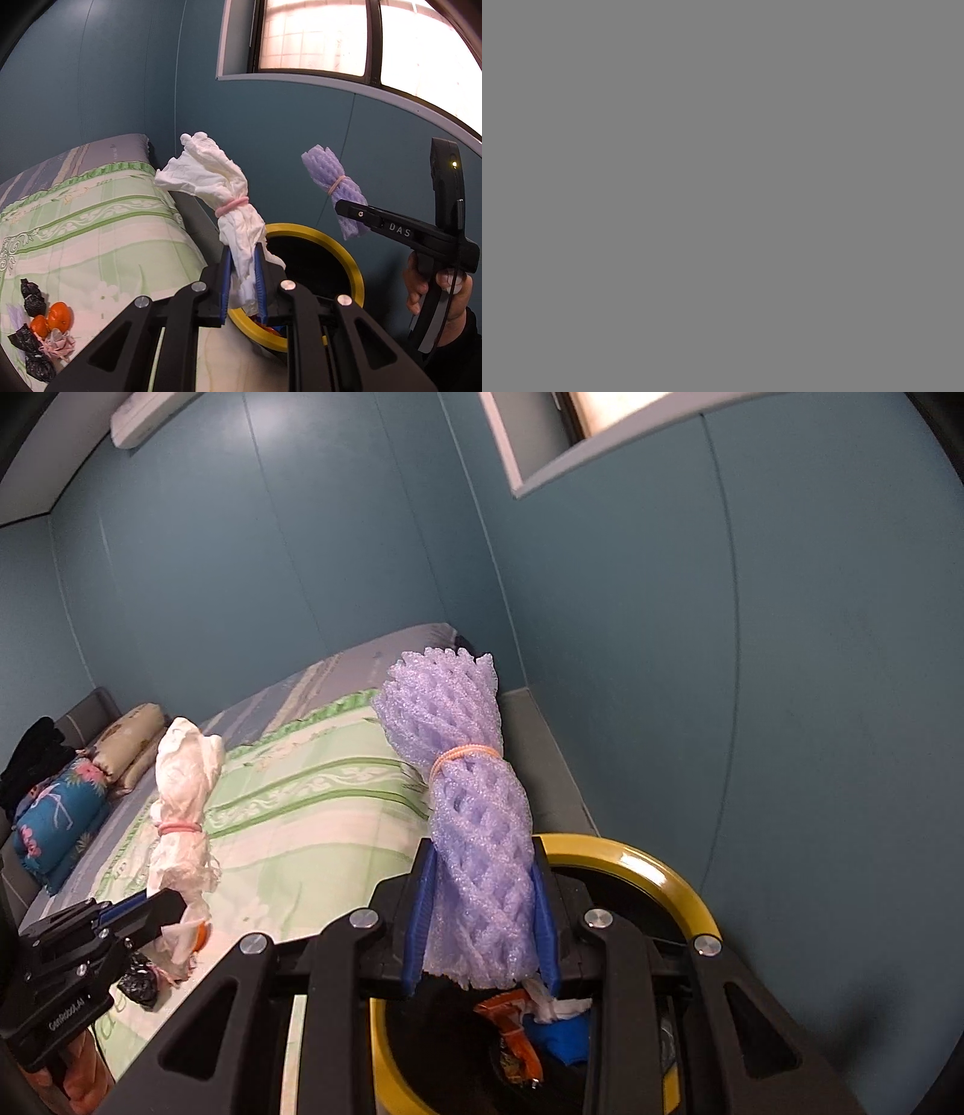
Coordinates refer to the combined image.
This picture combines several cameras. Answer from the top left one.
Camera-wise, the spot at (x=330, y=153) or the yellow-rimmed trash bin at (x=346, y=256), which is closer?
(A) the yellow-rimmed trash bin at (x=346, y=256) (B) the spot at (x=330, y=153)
(B)

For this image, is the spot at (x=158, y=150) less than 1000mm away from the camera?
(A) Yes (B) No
(B)

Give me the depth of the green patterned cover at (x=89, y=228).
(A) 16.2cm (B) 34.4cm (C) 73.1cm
(B)

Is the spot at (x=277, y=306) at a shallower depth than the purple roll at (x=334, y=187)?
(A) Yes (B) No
(A)

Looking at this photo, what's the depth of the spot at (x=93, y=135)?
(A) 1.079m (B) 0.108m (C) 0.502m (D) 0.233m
(A)

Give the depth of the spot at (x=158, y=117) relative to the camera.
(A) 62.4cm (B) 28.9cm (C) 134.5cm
(C)

